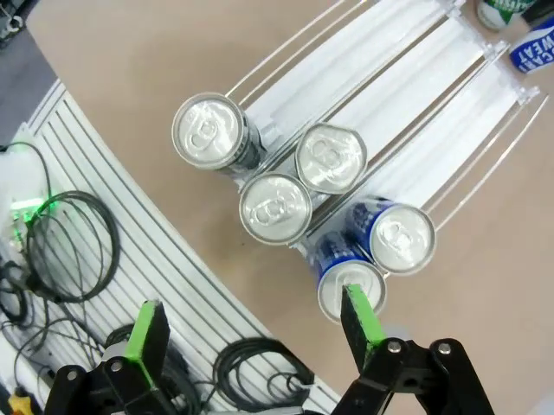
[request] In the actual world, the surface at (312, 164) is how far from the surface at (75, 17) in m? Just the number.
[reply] 0.47
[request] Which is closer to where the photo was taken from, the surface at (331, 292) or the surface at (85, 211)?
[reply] surface at (331, 292)
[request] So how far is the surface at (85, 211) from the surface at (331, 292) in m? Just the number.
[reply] 0.51
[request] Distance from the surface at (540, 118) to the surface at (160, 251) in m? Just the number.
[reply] 0.65
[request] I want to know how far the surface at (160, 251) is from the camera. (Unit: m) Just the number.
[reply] 0.53
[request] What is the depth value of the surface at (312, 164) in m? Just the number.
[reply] 0.21
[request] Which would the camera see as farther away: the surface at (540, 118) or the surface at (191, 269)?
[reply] surface at (191, 269)
